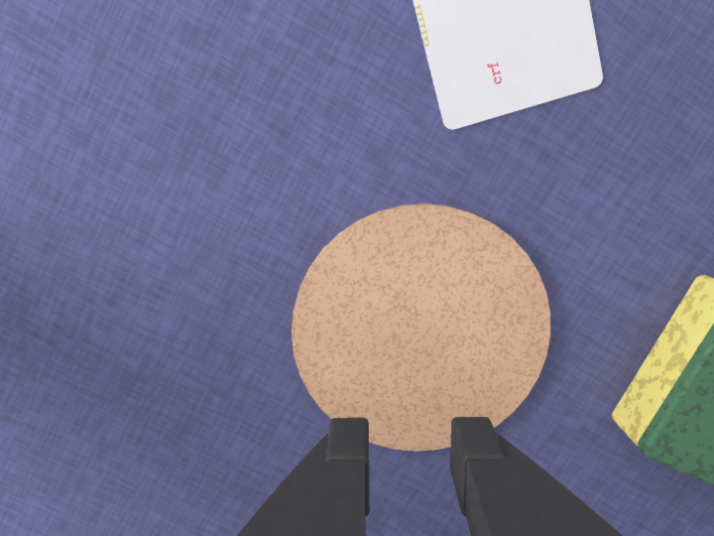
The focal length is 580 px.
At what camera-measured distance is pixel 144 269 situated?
205mm

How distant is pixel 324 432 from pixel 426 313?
0.06m

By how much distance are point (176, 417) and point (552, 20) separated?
19.2 cm

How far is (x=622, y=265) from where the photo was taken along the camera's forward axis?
0.21 m

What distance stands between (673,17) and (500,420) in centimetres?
14.9

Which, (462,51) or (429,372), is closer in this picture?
(462,51)

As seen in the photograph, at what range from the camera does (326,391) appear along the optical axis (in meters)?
0.21

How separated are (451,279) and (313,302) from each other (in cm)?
4.9

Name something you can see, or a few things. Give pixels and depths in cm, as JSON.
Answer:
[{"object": "coaster", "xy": [420, 325], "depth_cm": 20.6}]

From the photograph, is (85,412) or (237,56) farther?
(85,412)

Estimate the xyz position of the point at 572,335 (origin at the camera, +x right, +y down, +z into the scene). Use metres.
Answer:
(0.079, 0.025, 0.212)

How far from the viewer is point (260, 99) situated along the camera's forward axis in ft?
0.63

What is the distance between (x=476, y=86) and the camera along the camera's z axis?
0.19 m

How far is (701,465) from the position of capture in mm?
195

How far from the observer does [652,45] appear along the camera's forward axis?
189 millimetres

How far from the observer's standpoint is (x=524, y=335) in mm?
208

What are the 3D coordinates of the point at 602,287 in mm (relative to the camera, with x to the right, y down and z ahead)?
(88, 7, 208)
